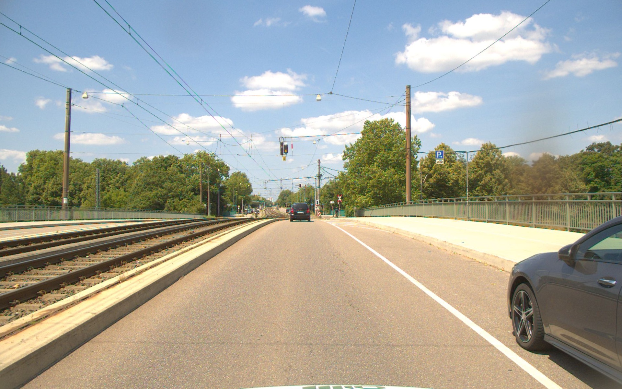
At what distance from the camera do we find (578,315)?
439cm

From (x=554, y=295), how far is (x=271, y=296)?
4.35 meters

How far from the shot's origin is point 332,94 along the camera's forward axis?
31990 mm

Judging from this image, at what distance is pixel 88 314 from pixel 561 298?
4.84m

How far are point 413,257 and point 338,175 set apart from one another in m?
65.2

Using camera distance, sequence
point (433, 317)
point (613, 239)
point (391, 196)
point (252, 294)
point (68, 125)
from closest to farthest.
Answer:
point (613, 239)
point (433, 317)
point (252, 294)
point (68, 125)
point (391, 196)

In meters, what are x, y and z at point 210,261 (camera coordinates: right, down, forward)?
(-2.43, 1.55, 12.08)

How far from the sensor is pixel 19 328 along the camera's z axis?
5107mm

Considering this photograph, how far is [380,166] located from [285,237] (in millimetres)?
58276

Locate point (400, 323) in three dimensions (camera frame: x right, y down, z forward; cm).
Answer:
(102, 152, 631)

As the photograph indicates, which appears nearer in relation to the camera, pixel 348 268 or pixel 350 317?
pixel 350 317

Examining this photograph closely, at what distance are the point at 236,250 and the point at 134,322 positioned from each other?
8.69 metres

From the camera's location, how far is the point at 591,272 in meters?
4.25

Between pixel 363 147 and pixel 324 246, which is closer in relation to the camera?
pixel 324 246

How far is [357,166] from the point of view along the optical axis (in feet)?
258

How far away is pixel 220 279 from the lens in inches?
372

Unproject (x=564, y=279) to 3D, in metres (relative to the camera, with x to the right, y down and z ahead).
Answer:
(2.24, 0.76, 4.73)

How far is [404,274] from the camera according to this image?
1020cm

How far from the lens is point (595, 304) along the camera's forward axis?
4136 millimetres

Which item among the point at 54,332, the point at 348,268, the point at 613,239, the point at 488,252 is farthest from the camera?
the point at 488,252

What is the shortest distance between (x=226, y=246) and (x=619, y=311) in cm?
1261

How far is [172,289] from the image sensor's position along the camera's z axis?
8.42 metres

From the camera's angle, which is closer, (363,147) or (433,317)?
(433,317)
